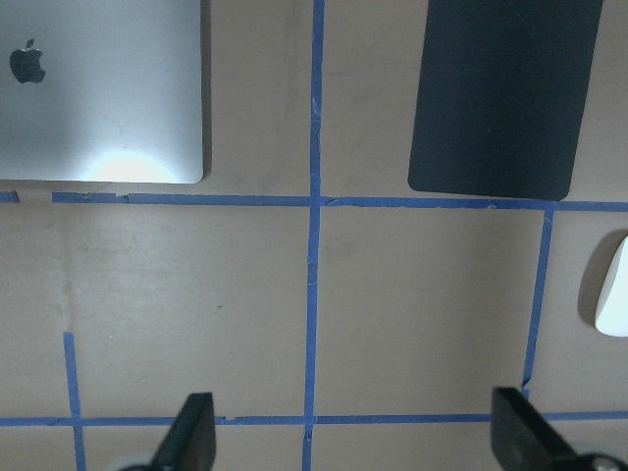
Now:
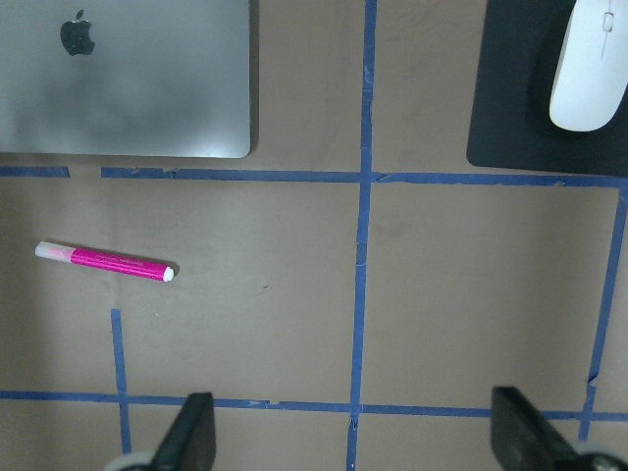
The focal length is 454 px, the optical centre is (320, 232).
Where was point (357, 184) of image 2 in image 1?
[307, 208]
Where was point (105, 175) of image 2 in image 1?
[56, 199]
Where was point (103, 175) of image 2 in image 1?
[54, 199]
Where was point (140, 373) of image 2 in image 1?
[95, 395]
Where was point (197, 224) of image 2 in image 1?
[151, 247]
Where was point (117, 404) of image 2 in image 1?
[71, 427]
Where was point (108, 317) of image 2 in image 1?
[60, 340]
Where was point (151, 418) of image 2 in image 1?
[107, 440]
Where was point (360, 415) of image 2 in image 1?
[314, 426]
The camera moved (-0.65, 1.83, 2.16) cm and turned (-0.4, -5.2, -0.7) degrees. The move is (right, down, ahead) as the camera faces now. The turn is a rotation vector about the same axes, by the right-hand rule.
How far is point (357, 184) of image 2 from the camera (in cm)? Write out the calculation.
In image 1: (307, 208)
Lens distortion: small
Without the rotation = (307, 208) rotated by (0.4, 5.2, 0.7) degrees = (349, 205)
Parallax in y = 205 - 184 = 21 px
Pixels from centre = 205 - 232 = -27 px
Depth = (focal length * move down - pixels from centre * move ahead) / parallax = (454 * 1.83 - (-27) * 2.16) / 21 = (830.82 - (-58.32)) / 21 = 889.14 / 21 = 42.3 cm
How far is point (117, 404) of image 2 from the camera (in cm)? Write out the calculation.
In image 1: (71, 427)
Lens distortion: small
Without the rotation = (71, 427) rotated by (0.4, 5.2, 0.7) degrees = (121, 412)
Parallax in y = 412 - 404 = 8 px, too small to triangulate
Depth by eye: about 48.5 cm
